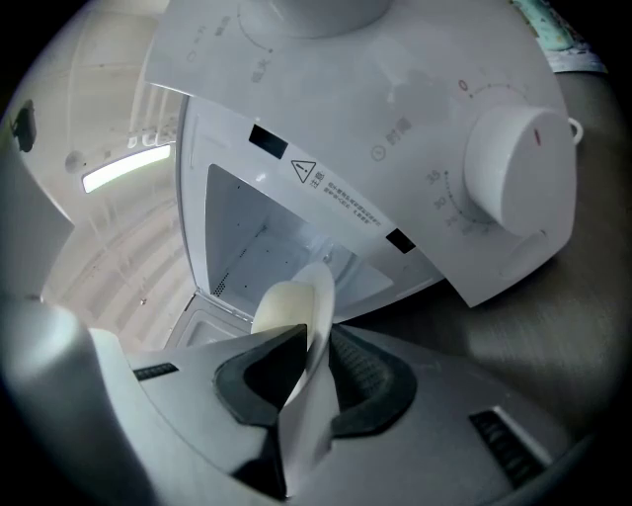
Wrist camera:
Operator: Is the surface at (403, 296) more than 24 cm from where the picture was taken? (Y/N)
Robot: N.
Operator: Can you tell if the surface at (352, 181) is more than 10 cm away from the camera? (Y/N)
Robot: N.
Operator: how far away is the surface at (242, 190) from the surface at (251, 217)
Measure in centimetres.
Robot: 12.3
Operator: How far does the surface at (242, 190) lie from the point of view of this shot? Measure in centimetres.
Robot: 20.9
